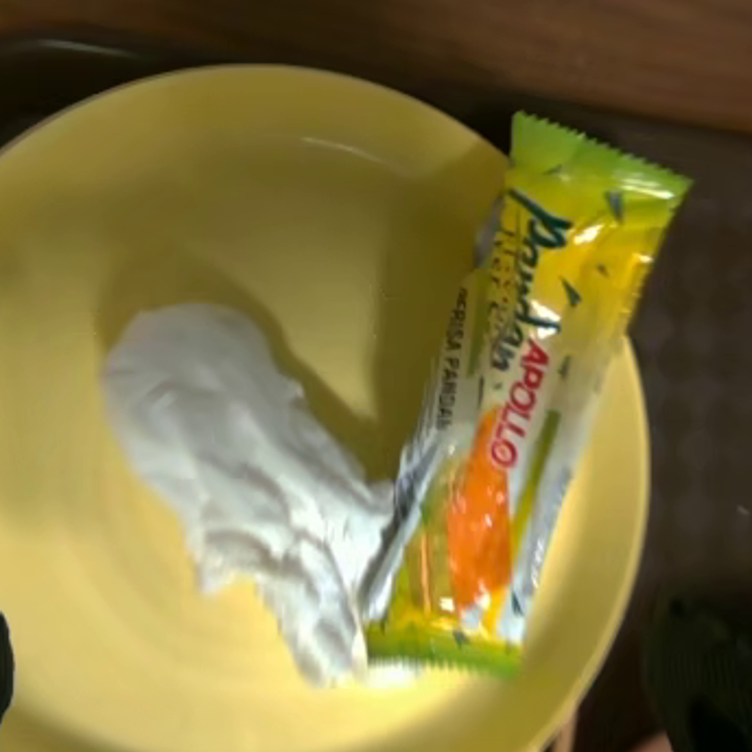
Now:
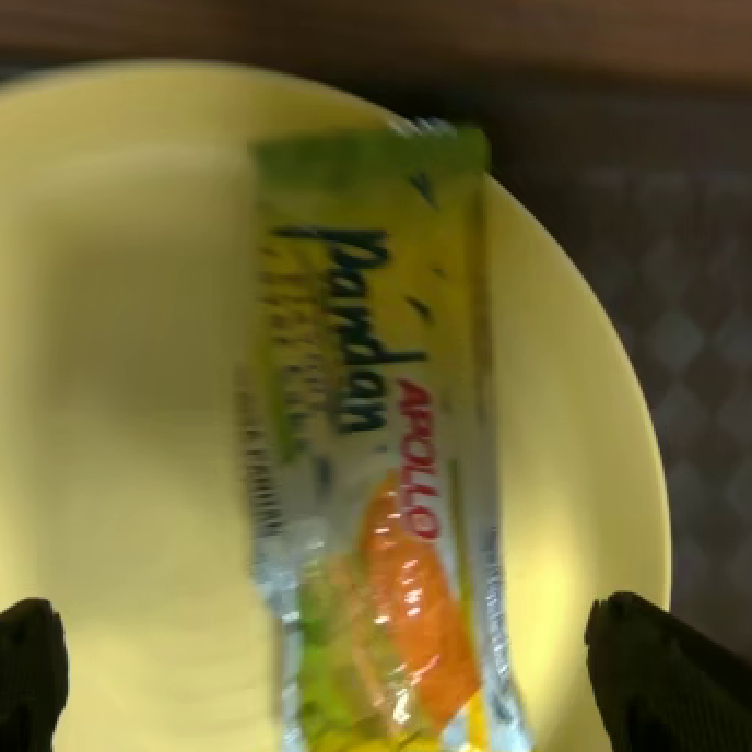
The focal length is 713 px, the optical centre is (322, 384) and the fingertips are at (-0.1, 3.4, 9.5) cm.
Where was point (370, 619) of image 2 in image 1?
[445, 516]
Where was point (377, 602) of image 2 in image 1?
[454, 503]
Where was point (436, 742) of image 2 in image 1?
[457, 620]
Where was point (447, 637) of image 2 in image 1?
[491, 543]
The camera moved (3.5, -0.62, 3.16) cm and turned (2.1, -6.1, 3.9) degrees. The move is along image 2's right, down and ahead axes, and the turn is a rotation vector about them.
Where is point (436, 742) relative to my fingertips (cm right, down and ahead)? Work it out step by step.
In image 1: (457, 620)
Lens distortion: small
Corrected for the turn = (457, 620) rotated by (-2.1, 6.1, -3.9) degrees = (557, 644)
Disparity in x = 557 − 436 = 121 px
Pixels from centre = 557 − 322 = 235 px
Depth = (focal length × move right − pixels from centre × move ahead) / disparity = (713 × 3.5 − 235 × 3.16) / 121 = (2495.5 − 742.6) / 121 = 1752.9 / 121 = 14.5 cm
Right of the camera = (x − centre x) × depth / focal length = (436 − 322) × 14.5 / 713 = 2.3 cm
Down from the camera = (y − centre y) × depth / focal length = (742 − 384) × 14.5 / 713 = 7.3 cm
From the fingertips = (right, down, depth) − fingertips = (2.3, 7.3, 14.5) − (-0.1, 3.4, 9.5) = (2.4, 3.9, 5.0) cm
If I closed now, would that point be between the fingertips? no
